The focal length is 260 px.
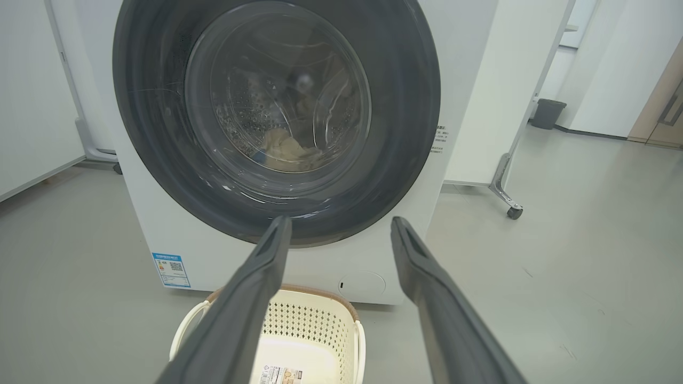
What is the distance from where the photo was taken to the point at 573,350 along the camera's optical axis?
1.982ft

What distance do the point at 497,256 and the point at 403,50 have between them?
833 mm

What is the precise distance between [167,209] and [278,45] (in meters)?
0.375

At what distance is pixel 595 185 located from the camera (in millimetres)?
1577

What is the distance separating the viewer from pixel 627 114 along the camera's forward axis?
2891mm

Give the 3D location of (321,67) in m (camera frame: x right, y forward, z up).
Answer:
(-0.033, 0.418, 0.190)

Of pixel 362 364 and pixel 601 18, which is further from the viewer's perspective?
pixel 601 18

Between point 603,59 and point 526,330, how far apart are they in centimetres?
355.4

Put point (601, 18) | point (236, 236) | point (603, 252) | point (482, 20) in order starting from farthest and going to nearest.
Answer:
point (601, 18), point (603, 252), point (236, 236), point (482, 20)

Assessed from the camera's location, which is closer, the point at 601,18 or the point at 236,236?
the point at 236,236

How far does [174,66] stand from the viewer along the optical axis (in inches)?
15.01

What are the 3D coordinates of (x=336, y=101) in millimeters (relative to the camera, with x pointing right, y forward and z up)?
(-9, 444, 144)

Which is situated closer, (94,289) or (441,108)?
(441,108)

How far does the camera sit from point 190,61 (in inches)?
15.21

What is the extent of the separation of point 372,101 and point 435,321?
0.383 m

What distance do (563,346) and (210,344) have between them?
875 millimetres

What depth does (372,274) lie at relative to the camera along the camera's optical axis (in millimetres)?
591

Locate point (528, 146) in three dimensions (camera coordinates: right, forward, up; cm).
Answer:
(161.0, 222.3, 33.7)

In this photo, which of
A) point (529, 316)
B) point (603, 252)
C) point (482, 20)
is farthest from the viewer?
point (603, 252)

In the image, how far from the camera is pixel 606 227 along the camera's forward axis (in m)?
1.144

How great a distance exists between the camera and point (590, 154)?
2.241m

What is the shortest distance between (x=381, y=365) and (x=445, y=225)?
0.621 meters

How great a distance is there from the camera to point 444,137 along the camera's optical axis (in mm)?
430
